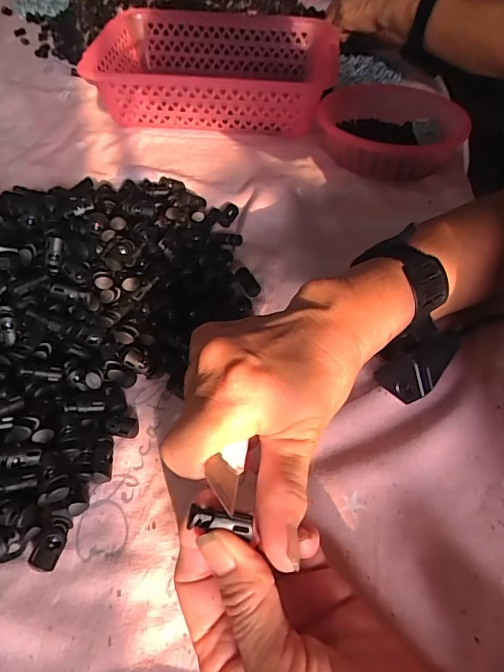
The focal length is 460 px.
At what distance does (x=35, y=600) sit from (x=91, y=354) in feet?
0.494

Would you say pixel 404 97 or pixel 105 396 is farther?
pixel 404 97

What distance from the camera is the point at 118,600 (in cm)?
23.6

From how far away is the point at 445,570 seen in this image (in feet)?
0.820

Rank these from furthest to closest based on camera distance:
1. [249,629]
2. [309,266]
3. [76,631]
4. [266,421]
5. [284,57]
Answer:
[284,57] → [309,266] → [76,631] → [266,421] → [249,629]

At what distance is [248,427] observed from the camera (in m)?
0.201

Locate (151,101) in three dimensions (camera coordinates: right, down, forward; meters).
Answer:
(-0.120, -0.280, 0.545)

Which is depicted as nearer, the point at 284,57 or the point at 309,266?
the point at 309,266

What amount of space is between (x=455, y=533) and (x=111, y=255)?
0.298 meters

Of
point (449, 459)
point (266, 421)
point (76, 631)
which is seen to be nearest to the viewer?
point (266, 421)

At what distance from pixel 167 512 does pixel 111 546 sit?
34mm

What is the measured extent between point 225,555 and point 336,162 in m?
0.466

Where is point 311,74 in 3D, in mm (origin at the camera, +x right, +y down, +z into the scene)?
(87, -382, 665)

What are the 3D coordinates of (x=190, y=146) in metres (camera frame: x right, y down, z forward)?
(-0.076, -0.233, 0.558)

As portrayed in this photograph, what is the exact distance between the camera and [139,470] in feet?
0.936

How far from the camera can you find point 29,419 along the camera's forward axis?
26.9 centimetres

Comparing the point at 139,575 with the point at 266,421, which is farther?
the point at 139,575

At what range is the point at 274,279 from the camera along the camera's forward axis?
15.83 inches

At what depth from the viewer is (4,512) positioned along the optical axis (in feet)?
0.808

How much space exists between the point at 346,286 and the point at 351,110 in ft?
1.333

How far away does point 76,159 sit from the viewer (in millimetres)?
525

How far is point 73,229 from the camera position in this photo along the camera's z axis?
1.200 feet

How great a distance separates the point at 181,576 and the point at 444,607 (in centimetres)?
14.0
